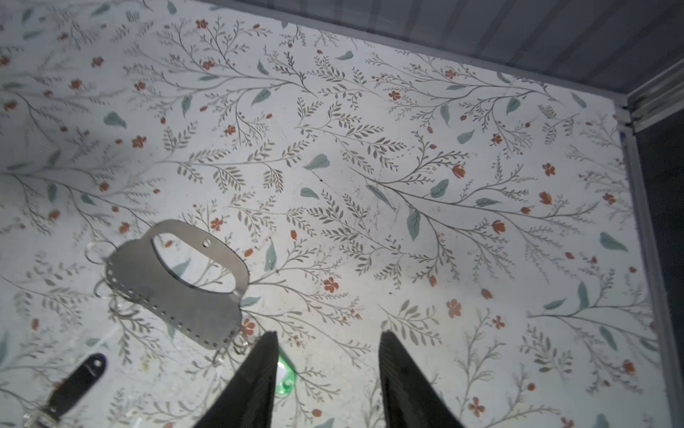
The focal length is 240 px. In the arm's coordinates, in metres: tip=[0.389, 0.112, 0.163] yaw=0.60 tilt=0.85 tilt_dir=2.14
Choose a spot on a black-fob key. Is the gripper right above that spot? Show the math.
Black-fob key: pixel (82, 379)
Spot straight below the gripper: (320, 325)
Offset right in the image ≈ -0.211 m
Offset up in the image ≈ -0.041 m
Image right, in the arm's axes = (cos(yaw), sin(yaw)) = (cos(0.60), sin(0.60)) = (0.825, 0.565)
Image up, in the arm's axes = (-sin(yaw), cos(yaw)) = (-0.565, 0.825)
Move = offset right × image right + offset up × image up = -0.211 × (0.825, 0.565) + (-0.041) × (-0.565, 0.825) = (-0.151, -0.153) m
Target = tip + move = (0.389, 0.112) + (-0.151, -0.153) = (0.238, -0.041) m
Distance to move = √((-0.151)² + (-0.153)²) = 0.215 m
Lined up (within 0.02 m)? 0.215 ≥ 0.02, so no
